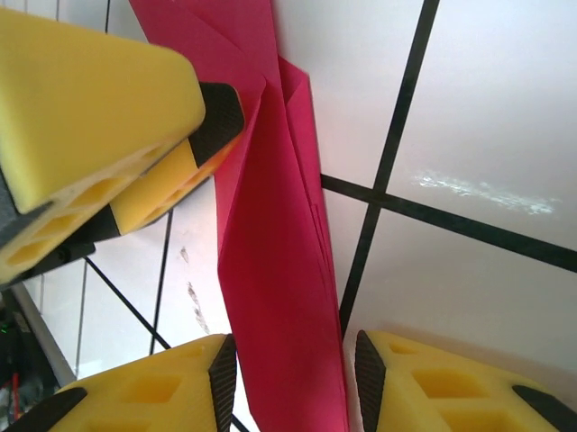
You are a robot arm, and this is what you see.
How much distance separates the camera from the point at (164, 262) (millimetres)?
That's 173 millimetres.
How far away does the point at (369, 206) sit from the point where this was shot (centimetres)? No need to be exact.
About 10 centimetres.
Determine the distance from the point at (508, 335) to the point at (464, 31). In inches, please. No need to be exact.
~3 inches
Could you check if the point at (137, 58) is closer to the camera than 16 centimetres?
Yes.
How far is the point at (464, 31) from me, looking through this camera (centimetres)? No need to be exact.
The camera is 8 centimetres from the point at (464, 31).
